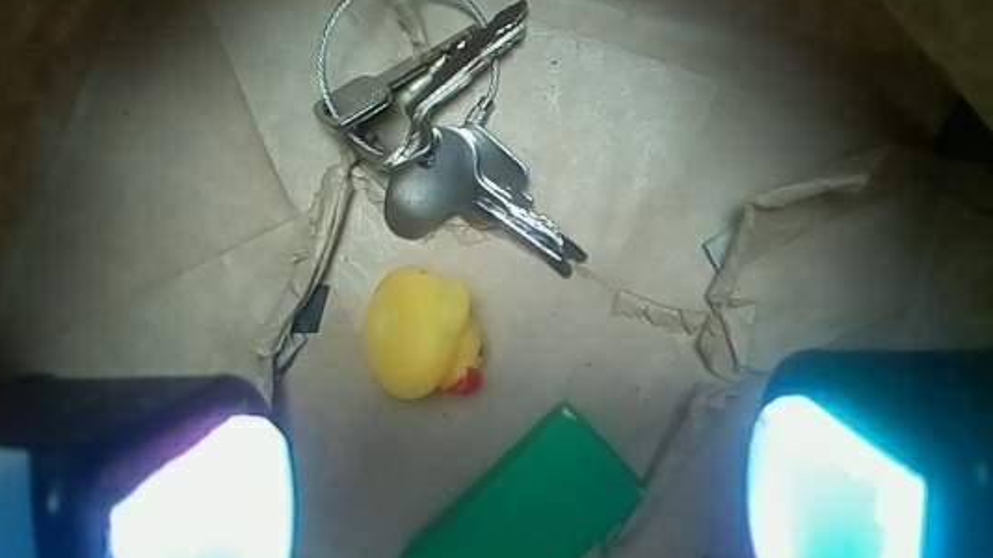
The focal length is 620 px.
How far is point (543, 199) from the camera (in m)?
0.17
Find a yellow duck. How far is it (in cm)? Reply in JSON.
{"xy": [424, 343], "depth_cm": 14.7}
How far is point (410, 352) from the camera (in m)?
0.15
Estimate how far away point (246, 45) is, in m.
0.18
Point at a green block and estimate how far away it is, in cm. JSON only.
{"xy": [560, 488], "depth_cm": 15.0}
